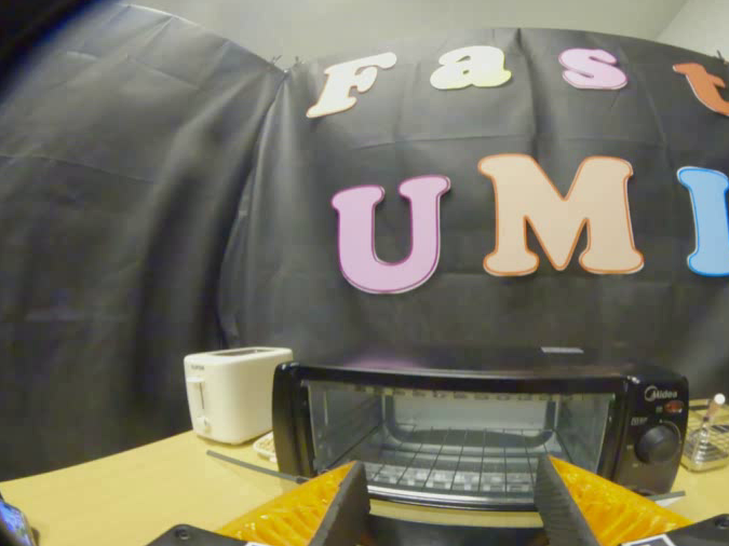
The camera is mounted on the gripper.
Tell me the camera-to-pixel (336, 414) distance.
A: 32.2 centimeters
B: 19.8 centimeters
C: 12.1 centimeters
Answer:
A
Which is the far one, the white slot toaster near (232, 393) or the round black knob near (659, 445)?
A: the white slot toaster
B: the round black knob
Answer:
A
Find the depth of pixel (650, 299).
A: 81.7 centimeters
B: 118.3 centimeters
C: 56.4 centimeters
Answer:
C
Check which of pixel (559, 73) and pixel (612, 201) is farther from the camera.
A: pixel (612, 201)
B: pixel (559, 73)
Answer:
B
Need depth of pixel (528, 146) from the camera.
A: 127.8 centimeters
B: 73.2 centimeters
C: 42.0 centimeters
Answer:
B
